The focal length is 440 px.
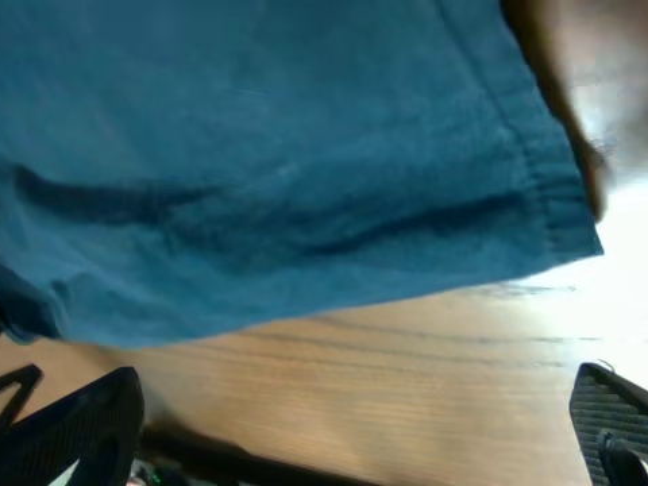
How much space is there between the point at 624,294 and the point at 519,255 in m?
0.034

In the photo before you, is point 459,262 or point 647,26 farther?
point 459,262

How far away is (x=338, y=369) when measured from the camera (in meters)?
0.219

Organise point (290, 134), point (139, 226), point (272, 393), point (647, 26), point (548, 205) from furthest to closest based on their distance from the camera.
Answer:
1. point (272, 393)
2. point (139, 226)
3. point (290, 134)
4. point (548, 205)
5. point (647, 26)

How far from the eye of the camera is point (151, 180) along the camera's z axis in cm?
19.3

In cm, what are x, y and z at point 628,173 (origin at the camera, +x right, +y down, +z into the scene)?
(7.6, -1.7, 10.4)

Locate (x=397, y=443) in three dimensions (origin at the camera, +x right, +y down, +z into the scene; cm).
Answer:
(4.0, 10.7, 23.1)

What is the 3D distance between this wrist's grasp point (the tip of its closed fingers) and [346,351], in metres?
0.114

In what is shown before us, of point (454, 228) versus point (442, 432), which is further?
point (442, 432)

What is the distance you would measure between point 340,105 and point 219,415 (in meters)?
0.282

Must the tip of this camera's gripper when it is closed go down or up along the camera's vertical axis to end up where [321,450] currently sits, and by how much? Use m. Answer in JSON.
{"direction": "down", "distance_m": 0.098}

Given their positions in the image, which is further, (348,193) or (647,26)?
(348,193)

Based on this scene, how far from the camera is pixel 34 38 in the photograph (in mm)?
176

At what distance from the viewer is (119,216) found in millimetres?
205

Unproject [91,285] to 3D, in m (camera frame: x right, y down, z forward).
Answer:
(-0.120, 0.022, 0.236)

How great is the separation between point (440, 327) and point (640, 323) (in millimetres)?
66

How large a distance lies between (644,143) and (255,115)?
0.112 meters

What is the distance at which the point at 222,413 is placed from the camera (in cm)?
33.2

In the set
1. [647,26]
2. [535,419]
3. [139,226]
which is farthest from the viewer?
[139,226]

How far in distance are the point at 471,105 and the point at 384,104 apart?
2.4 cm

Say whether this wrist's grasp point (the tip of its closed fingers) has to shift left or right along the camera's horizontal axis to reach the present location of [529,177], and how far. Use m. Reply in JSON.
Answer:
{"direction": "right", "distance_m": 0.049}

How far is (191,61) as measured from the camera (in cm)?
14.5

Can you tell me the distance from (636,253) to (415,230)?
0.061 metres

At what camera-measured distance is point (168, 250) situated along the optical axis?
7.53 inches

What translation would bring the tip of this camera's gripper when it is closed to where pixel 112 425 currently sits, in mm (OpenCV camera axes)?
(-48, 1, -6)

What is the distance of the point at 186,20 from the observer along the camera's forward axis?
13.7 centimetres

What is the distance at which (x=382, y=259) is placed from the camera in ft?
0.458
